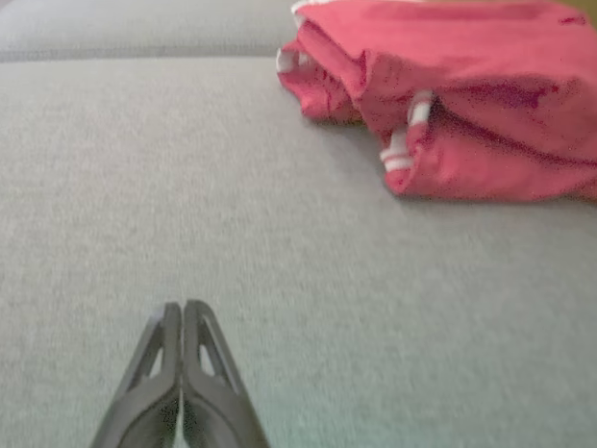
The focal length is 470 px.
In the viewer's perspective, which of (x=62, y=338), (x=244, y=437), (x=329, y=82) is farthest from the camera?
(x=329, y=82)

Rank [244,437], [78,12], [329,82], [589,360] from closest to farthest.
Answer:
[244,437]
[589,360]
[329,82]
[78,12]

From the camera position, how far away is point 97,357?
0.158 meters

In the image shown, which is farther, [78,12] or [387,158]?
[78,12]

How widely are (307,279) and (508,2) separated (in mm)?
224

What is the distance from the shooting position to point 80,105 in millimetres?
307

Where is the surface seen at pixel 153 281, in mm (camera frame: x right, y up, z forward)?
(-59, -23, 188)

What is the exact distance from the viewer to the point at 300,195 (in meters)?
0.251

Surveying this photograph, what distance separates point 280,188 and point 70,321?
5.02 inches

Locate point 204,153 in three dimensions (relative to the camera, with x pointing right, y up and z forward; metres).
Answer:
(-0.053, 0.040, 0.271)

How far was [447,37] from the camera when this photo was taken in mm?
285

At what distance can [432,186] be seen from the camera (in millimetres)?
255

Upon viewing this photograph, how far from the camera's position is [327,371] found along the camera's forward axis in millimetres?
174

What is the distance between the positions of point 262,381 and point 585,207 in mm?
204

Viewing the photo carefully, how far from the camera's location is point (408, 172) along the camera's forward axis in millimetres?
260

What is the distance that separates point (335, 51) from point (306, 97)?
4.1cm

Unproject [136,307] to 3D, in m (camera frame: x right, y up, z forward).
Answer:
(-0.063, -0.032, 0.177)

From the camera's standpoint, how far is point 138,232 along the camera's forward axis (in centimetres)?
21.0

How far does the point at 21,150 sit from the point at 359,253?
0.630ft

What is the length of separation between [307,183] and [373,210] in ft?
0.119

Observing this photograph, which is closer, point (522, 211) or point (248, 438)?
point (248, 438)

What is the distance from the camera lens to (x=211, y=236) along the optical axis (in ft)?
0.708

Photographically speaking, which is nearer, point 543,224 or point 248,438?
point 248,438
